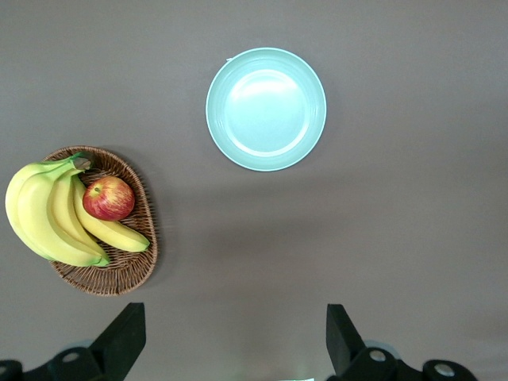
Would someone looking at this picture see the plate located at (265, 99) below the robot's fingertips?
no
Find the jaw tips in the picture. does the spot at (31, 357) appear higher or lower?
lower
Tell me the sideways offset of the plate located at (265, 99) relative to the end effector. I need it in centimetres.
right 2.5 centimetres
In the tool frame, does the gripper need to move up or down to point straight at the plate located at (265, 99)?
up
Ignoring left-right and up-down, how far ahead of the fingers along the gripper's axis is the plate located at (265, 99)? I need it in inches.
about 14.7 inches
